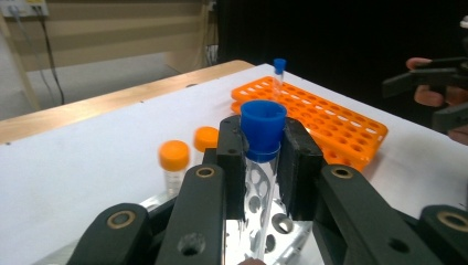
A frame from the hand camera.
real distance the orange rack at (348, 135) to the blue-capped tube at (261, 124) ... 30.9 cm
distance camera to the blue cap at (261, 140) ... 9.5 cm
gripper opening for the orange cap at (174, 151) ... 1.9 cm
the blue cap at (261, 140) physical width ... 1.6 cm
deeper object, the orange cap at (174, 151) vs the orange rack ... the orange rack
